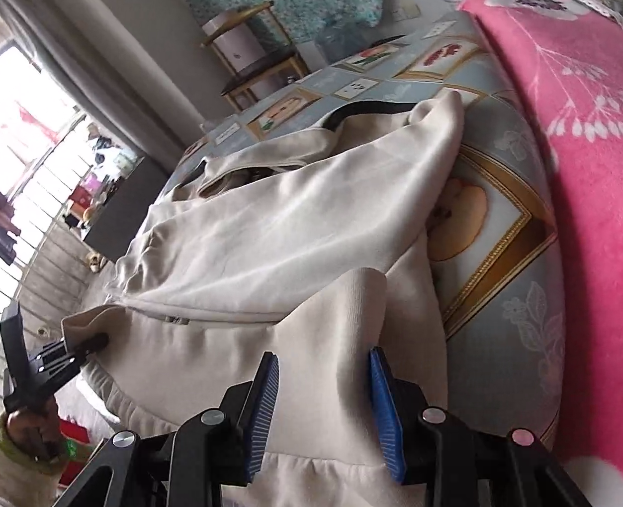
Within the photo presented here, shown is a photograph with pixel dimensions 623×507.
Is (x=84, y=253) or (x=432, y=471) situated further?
(x=84, y=253)

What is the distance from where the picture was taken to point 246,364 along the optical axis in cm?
19.3

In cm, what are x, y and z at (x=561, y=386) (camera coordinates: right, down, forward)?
(11.7, 5.8, 9.8)

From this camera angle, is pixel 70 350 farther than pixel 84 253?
No

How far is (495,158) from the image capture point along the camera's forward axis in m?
0.181

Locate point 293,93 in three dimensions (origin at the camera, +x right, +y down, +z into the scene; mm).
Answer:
(-37, -311, 539)

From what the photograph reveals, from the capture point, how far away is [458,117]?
0.196 m

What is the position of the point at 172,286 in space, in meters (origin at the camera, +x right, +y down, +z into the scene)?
(-0.147, 0.032, 0.301)

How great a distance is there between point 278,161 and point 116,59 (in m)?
1.922

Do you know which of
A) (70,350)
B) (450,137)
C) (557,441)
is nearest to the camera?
(557,441)

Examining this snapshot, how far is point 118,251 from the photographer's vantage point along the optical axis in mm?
1469

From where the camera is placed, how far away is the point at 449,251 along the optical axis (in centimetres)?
16.4

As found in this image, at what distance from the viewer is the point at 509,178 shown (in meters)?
0.166

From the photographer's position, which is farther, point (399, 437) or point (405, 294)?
point (405, 294)

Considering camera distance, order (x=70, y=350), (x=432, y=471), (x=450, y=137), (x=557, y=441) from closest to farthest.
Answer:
(x=432, y=471), (x=557, y=441), (x=450, y=137), (x=70, y=350)

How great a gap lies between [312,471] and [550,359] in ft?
0.420

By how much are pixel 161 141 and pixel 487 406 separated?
2.012m

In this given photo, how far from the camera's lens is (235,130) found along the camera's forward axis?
1.854ft

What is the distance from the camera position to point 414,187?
0.183 metres

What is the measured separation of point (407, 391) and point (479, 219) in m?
0.123

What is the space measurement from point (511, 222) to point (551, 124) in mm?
129

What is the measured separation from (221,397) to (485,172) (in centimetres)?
23.7

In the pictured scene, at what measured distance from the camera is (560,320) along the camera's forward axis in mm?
112
